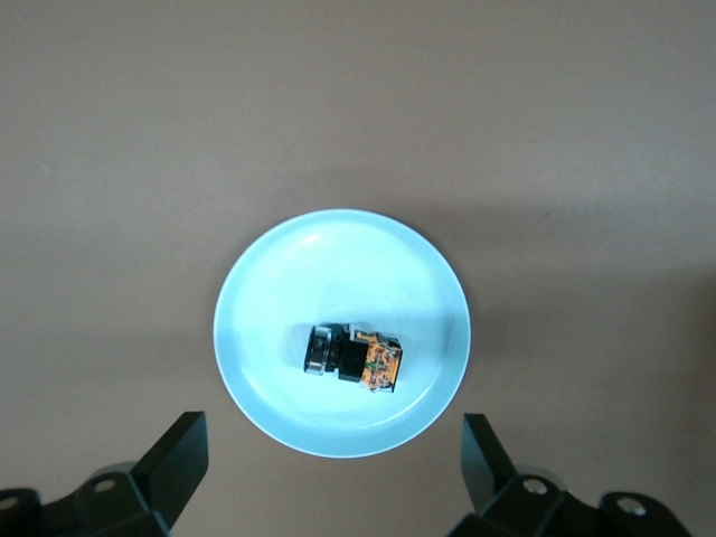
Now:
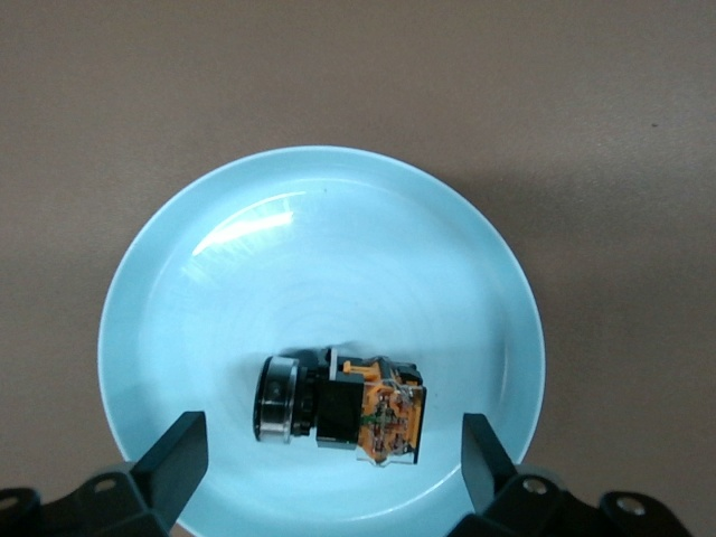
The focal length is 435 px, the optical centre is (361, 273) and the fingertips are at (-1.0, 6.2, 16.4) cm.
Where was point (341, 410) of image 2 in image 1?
[354, 359]
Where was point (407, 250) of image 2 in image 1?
[395, 268]
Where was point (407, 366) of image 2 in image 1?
[393, 338]
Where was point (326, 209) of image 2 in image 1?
[347, 243]
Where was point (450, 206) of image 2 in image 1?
[419, 245]
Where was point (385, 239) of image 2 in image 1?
[382, 262]
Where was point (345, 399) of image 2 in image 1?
[357, 353]
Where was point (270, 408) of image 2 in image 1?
[315, 354]
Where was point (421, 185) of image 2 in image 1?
[402, 232]
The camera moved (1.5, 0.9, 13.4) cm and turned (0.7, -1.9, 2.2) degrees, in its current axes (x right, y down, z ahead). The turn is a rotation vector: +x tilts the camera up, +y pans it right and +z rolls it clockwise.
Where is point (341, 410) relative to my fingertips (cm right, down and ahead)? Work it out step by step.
Match in image 1: (354, 359)
Lens distortion: small
With the camera's turn undone = (354, 359) rotated by (-0.7, 1.9, -2.2) degrees = (372, 364)
Disparity in y = 364 - 410 = -46 px
Pixels from centre = 364 - 273 = 91 px
Depth = (focal length · move down - pixels from centre · move ahead) / disparity = (435 · 0.9 - 91 · 13.4) / (-46) = (391.5 - 1219.4) / (-46) = -827.9 / (-46) = 18.0 cm
Right of the camera = (x - centre x) · depth / focal length = (341 - 361) · 18.0 / 435 = -0.8 cm
Down from the camera = (y - centre y) · depth / focal length = (410 - 273) · 18.0 / 435 = 5.7 cm
Offset = (right, down, depth) - fingertips = (-0.8, 5.7, 18.0) - (-1.0, 6.2, 16.4) = (0.2, -0.5, 1.6) cm
Between the fingers? no
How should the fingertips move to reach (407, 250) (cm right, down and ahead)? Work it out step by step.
Match in image 1: (395, 268)
Lens distortion: small
With the camera's turn undone = (395, 268) rotated by (-0.7, 1.9, -2.2) degrees = (409, 272)
Disparity in y = 272 - 250 = 22 px
Pixels from centre = 272 - 273 = -1 px
Depth = (focal length · move down - pixels from centre · move ahead) / disparity = (435 · 0.9 - (-1) · 13.4) / 22 = (391.5 - (-13.4)) / 22 = 404.9 / 22 = 18.4 cm
Right of the camera = (x - centre x) · depth / focal length = (407 - 361) · 18.4 / 435 = 1.9 cm
Down from the camera = (y - centre y) · depth / focal length = (250 - 273) · 18.4 / 435 = -1.0 cm
Offset = (right, down, depth) - fingertips = (1.9, -1.0, 18.4) - (-1.0, 6.2, 16.4) = (2.9, -7.2, 2.0) cm
Between the fingers? no
